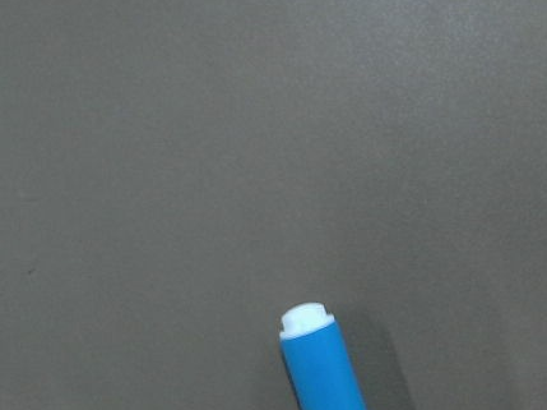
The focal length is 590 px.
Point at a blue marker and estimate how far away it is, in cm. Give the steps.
Pixel: (313, 344)
Edge pixels: (299, 398), (354, 380)
Size in the image = sqrt((354 - 299)^2 + (398 - 380)^2) = 58 px
Physical size ≈ 1.5 cm
Depth = focal length * physical size / size in the image = 590 * 1.5 / 58 = 15.3 cm
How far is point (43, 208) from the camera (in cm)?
18.2
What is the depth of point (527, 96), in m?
0.166
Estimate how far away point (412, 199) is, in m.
0.166
